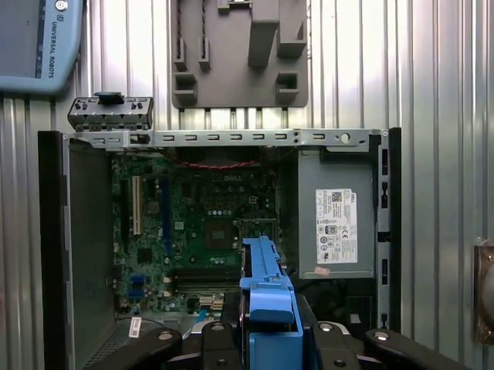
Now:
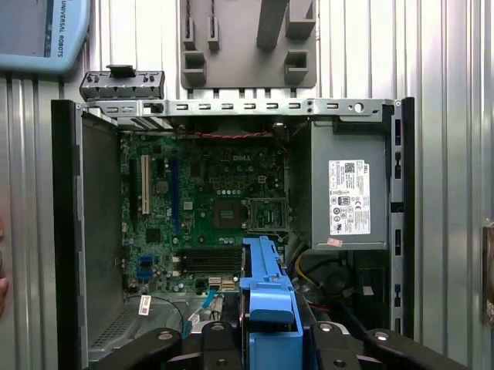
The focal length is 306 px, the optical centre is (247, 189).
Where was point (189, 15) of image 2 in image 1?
[180, 35]
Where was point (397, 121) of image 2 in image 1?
[384, 151]
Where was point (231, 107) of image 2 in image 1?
[218, 138]
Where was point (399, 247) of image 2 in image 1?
[386, 277]
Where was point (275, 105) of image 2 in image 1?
[262, 135]
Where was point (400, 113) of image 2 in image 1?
[387, 143]
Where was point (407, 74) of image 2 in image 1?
[399, 95]
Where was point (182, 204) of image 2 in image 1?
[173, 224]
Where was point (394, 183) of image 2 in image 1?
[380, 212]
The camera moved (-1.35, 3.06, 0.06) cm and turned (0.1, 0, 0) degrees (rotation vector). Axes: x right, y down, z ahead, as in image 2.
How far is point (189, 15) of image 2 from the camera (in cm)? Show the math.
Same point in image 1: (180, 35)
Lens distortion: small
Without the rotation = (180, 35) rotated by (-0.1, 0, 0) degrees = (180, 36)
Shift in y = 36 - 15 = 21 px
Pixels from centre = 36 - 189 = -153 px
Depth = (focal length * move down - pixels from centre * move ahead) / shift = (306 * 3.06 - (-153) * 0.06) / 21 = (936.36 - (-9.18)) / 21 = 945.54 / 21 = 45.0 cm
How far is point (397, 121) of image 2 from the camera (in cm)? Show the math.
Same point in image 1: (384, 151)
Lens distortion: small
Without the rotation = (384, 151) rotated by (-0.1, 0, 0) degrees = (384, 152)
Shift in y = 152 - 121 = 31 px
Pixels from centre = 152 - 189 = -37 px
Depth = (focal length * move down - pixels from centre * move ahead) / shift = (306 * 3.06 - (-37) * 0.06) / 31 = (936.36 - (-2.22)) / 31 = 938.58 / 31 = 30.3 cm
